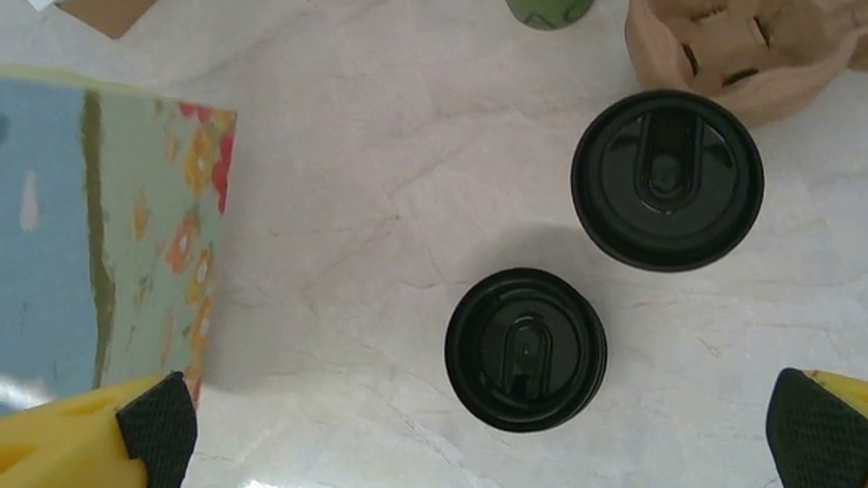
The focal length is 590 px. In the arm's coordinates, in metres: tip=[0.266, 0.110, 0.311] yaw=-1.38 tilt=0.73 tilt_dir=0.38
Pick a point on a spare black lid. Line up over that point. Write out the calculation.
Spare black lid: pixel (525, 348)
Going straight down, the gripper lands at: (555, 353)
Offset right in the image ≈ -0.017 m
Offset up in the image ≈ 0.003 m
Image right, in the arm's axes = (cos(yaw), sin(yaw)) = (cos(-1.38), sin(-1.38)) = (0.190, -0.982)
Image up, in the arm's axes = (-sin(yaw), cos(yaw)) = (0.982, 0.190)
Move = offset right · image right + offset up · image up = -0.017 · (0.190, -0.982) + 0.003 · (0.982, 0.190) = (0.000, 0.017) m
Goal = tip + move = (0.266, 0.110) + (0.000, 0.017) = (0.266, 0.127) m
Length of the move = √(0.000² + 0.017²) = 0.017 m
Lined up before moving (within 0.02 m)? 0.017 < 0.02, so yes
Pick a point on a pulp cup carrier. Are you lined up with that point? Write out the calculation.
Pulp cup carrier: pixel (791, 2)
Going straight down, the gripper lands at: (555, 353)
Offset right in the image ≈ 0.140 m
Offset up in the image ≈ 0.187 m
Image right, in the arm's axes = (cos(yaw), sin(yaw)) = (cos(-1.38), sin(-1.38)) = (0.190, -0.982)
Image up, in the arm's axes = (-sin(yaw), cos(yaw)) = (0.982, 0.190)
Move = offset right · image right + offset up · image up = 0.140 · (0.190, -0.982) + 0.187 · (0.982, 0.190) = (0.210, -0.102) m
Goal = tip + move = (0.266, 0.110) + (0.210, -0.102) = (0.476, 0.008) m
Length of the move = √(0.210² + (-0.102)²) = 0.233 m
Lined up (within 0.02 m)? 0.233 ≥ 0.02, so no
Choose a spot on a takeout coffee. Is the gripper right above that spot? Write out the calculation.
Takeout coffee: pixel (667, 179)
Going straight down, the gripper lands at: (555, 353)
Offset right in the image ≈ 0.059 m
Offset up in the image ≈ 0.079 m
Image right, in the arm's axes = (cos(yaw), sin(yaw)) = (cos(-1.38), sin(-1.38)) = (0.190, -0.982)
Image up, in the arm's axes = (-sin(yaw), cos(yaw)) = (0.982, 0.190)
Move = offset right · image right + offset up · image up = 0.059 · (0.190, -0.982) + 0.079 · (0.982, 0.190) = (0.089, -0.043) m
Goal = tip + move = (0.266, 0.110) + (0.089, -0.043) = (0.355, 0.067) m
Length of the move = √(0.089² + (-0.043)²) = 0.099 m
Lined up (within 0.02 m)? 0.099 ≥ 0.02, so no
